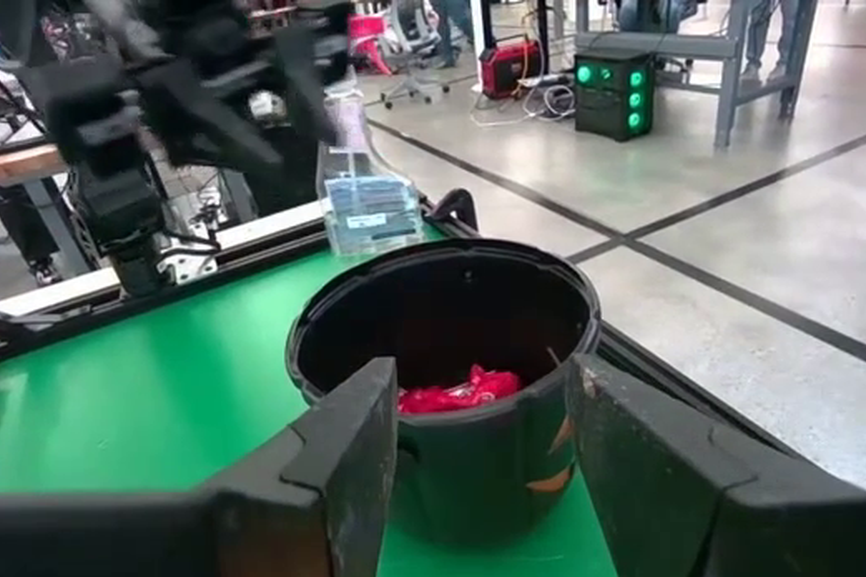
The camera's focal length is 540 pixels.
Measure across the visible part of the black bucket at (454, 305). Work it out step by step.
True size ≈ 19.0 cm
Edge pixels: (407, 530), (461, 240)
Size in the image = sqrt((461 - 407)^2 + (530 - 240)^2) = 295 px
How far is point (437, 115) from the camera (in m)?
4.463
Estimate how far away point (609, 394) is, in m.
0.086
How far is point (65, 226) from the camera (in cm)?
169.2
